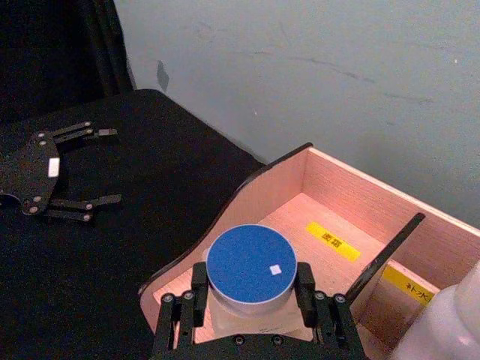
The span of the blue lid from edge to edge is 1.7 in.
